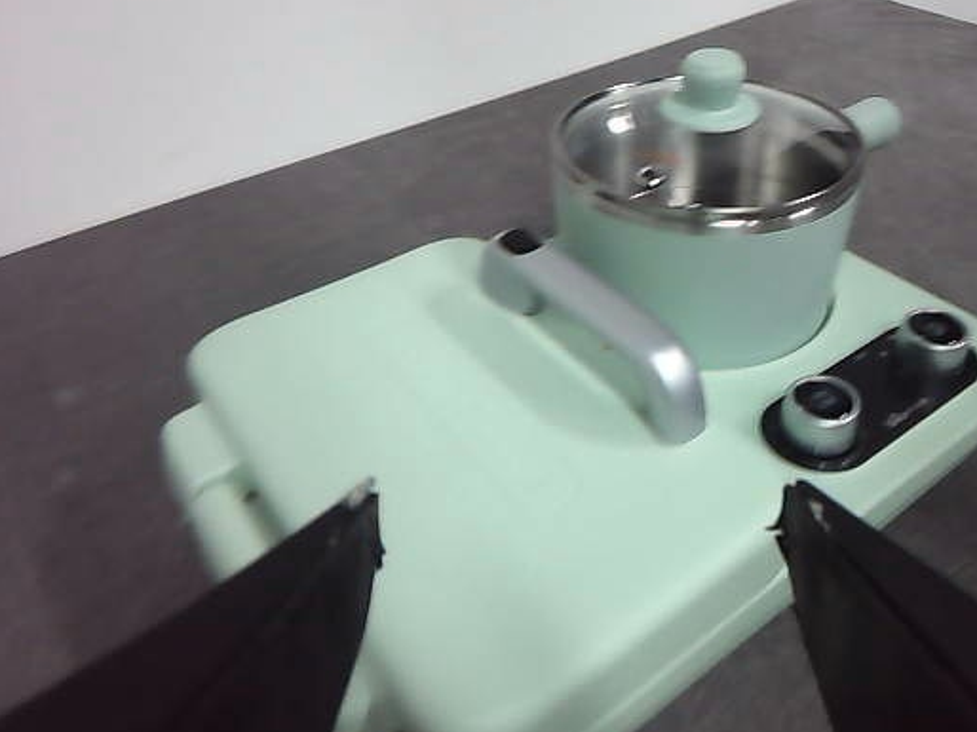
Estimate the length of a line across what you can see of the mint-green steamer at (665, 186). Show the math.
True size ≈ 15.2 cm
Endpoints: (554, 144), (840, 252)
Size in pixels = √((840 - 554)² + (252 - 144)²) = 306 px
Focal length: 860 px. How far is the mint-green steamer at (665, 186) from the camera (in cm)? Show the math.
Distance from the camera = focal length · true size / size in pixels = 860 · 15.2 / 306 = 42.7 cm
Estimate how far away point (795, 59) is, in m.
0.914
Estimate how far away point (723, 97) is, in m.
0.418
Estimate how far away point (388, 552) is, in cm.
30.6
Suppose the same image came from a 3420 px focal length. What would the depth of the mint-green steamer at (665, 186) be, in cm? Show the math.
Distance from the camera = focal length · true size / size in pixels = 3420 · 15.2 / 306 = 169.9 cm
